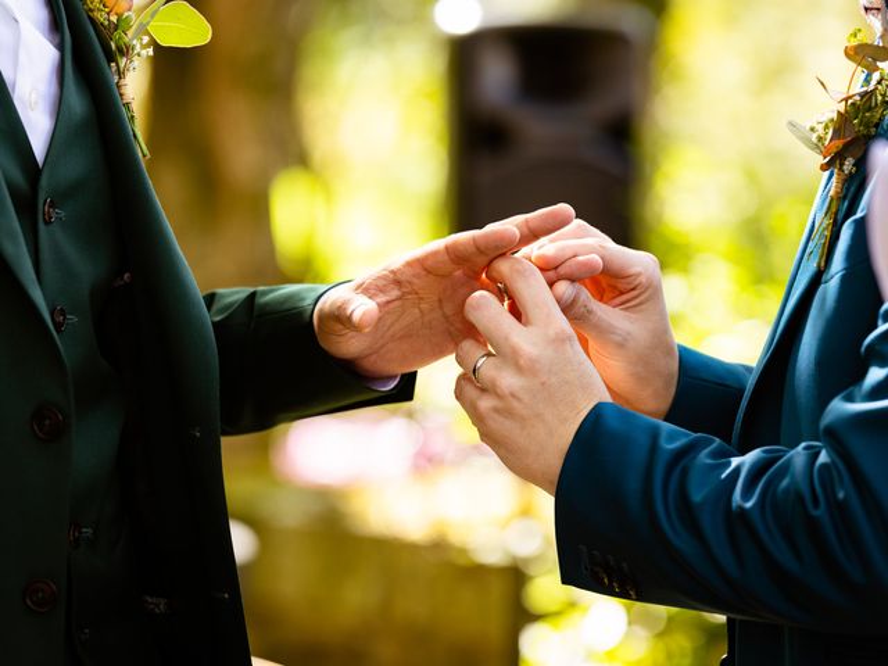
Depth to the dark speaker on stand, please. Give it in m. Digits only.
3.40
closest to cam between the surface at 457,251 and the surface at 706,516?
surface at 706,516
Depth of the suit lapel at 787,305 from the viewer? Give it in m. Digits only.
1.38
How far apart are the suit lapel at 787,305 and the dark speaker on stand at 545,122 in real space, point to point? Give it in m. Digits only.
2.06
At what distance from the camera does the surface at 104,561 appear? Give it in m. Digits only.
1.38
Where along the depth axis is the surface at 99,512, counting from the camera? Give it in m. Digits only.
1.38
